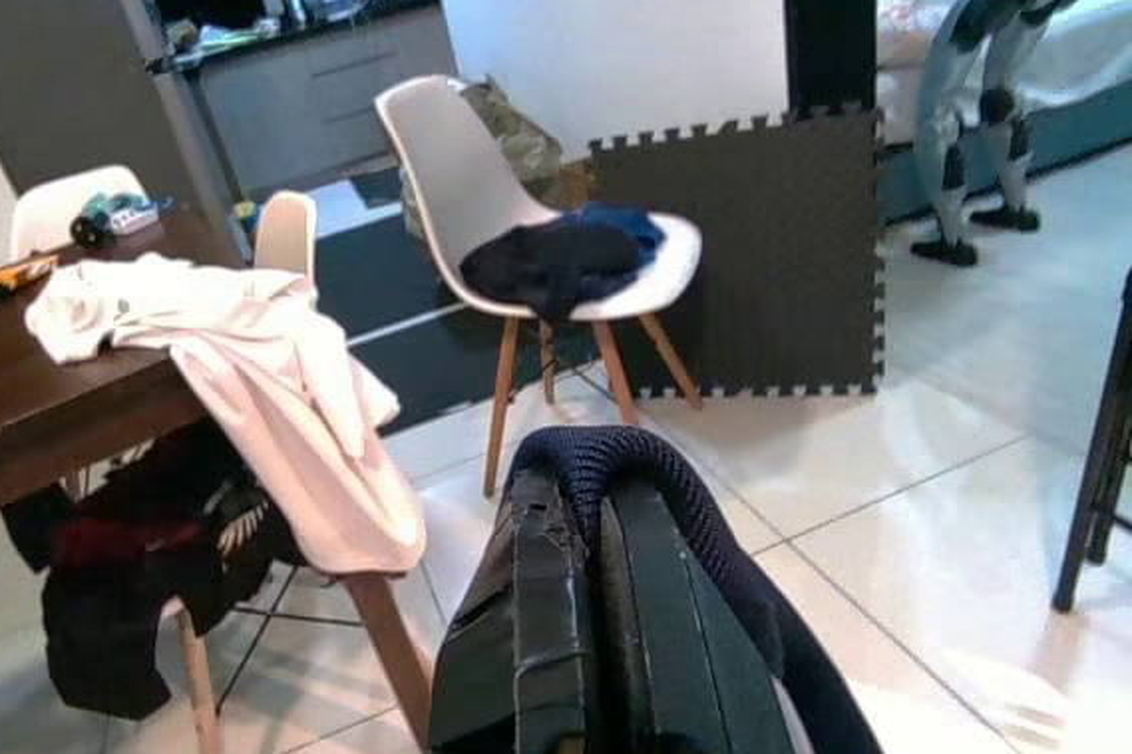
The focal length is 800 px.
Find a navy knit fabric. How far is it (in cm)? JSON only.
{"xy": [589, 460], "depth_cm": 9.5}
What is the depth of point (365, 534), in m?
0.81
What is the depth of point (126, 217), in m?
1.31
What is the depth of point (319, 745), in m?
1.12
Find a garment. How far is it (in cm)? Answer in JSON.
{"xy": [267, 363], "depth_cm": 74.2}
